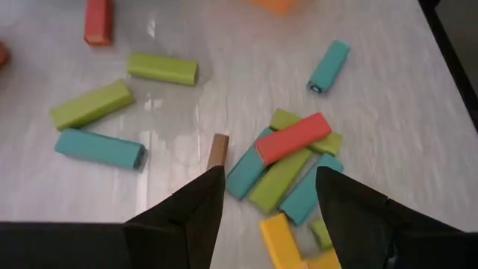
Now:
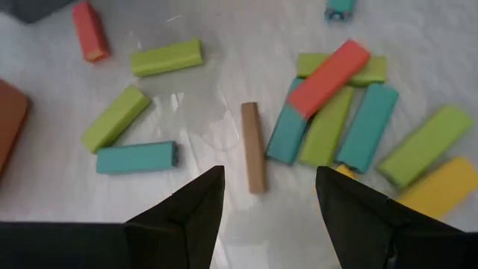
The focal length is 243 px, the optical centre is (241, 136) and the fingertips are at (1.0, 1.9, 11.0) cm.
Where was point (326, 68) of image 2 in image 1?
[294, 128]
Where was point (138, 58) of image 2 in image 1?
[137, 58]
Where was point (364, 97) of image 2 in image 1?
[317, 162]
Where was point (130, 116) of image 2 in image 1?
[109, 107]
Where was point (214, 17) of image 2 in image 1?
[218, 50]
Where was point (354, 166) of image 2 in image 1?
[292, 217]
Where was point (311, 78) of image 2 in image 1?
[280, 133]
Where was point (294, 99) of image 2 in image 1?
[261, 144]
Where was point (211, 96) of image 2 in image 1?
[190, 116]
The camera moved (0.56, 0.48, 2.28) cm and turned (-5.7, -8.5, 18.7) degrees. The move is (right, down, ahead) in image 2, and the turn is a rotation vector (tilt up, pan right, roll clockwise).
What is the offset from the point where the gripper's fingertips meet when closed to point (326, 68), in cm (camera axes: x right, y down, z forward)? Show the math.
In image 1: (294, 128)
Lens distortion: small, but there's too little parallax to triangulate reliably
Depth by eye ≈ 20.0 cm
Right of the camera = (x - centre x) × depth / focal length = (326 - 241) × 20.0 / 243 = 7.0 cm
Down from the camera = (y - centre y) × depth / focal length = (68 - 136) × 20.0 / 243 = -5.6 cm
From the fingertips = (right, down, depth) - fingertips = (7.0, -5.6, 20.0) - (1.0, 1.9, 11.0) = (6.0, -7.5, 9.0) cm
Would closing now pinch that exact spot? no
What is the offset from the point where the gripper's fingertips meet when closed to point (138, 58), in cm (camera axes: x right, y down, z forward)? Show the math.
In image 1: (137, 58)
Lens distortion: small
Corrected for the turn = (137, 58) rotated by (5.7, 8.5, -18.7) degrees = (152, 67)
Shift in x = 152 - 138 = 14 px
Pixels from centre = 152 - 241 = -89 px
Depth = (focal length × move right - pixels from centre × move ahead) / shift = (243 × 0.56 - (-89) × 2.28) / 14 = (136.08 - (-202.92)) / 14 = 339 / 14 = 24.2 cm
Right of the camera = (x - centre x) × depth / focal length = (138 - 241) × 24.2 / 243 = -10.3 cm
Down from the camera = (y - centre y) × depth / focal length = (58 - 136) × 24.2 / 243 = -7.8 cm
From the fingertips = (right, down, depth) - fingertips = (-10.3, -7.8, 24.2) - (1.0, 1.9, 11.0) = (-11.3, -9.7, 13.2) cm
Would closing now pinch that exact spot? no
